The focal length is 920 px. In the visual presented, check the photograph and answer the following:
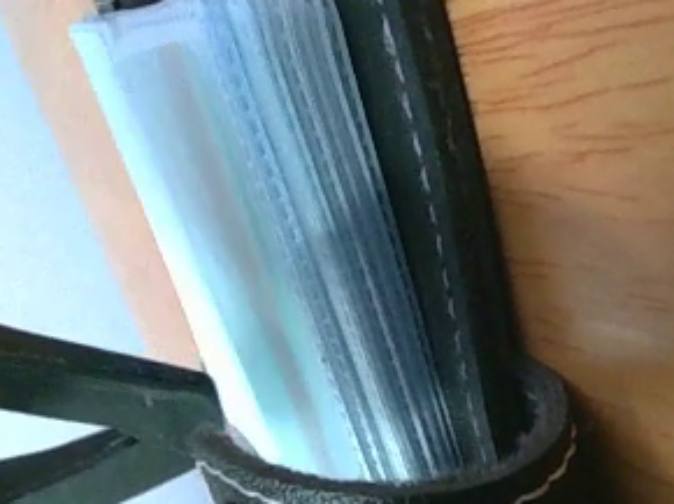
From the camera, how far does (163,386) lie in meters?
0.15

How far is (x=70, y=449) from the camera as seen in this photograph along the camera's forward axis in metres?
0.17

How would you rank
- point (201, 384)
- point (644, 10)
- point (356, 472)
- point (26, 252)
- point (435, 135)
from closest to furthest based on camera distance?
point (644, 10) → point (435, 135) → point (356, 472) → point (201, 384) → point (26, 252)

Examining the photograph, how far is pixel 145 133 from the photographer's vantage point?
0.10 meters

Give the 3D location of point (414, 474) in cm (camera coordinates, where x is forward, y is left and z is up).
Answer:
(9.0, -0.8, -2.2)

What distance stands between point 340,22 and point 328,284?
2.4cm

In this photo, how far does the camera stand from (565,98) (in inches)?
2.36

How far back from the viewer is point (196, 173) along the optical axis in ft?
0.32

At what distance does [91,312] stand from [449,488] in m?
0.71

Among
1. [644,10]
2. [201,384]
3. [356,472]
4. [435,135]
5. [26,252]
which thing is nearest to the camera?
[644,10]

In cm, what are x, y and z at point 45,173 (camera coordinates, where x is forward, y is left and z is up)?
(73.2, 21.8, 5.8)

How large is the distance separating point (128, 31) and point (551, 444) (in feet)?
0.19

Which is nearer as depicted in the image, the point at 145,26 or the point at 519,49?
the point at 519,49

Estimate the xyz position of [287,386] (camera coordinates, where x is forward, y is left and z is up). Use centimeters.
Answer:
(10.2, 0.5, -1.5)

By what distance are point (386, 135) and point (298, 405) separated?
3.6cm

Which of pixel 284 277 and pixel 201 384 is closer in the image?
pixel 284 277

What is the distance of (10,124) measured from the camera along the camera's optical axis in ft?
2.37

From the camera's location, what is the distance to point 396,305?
8.5 centimetres

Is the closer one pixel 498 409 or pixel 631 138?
pixel 631 138

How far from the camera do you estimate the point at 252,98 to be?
0.270 feet

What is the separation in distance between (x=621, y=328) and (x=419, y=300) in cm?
2.4

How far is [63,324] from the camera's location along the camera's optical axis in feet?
2.45
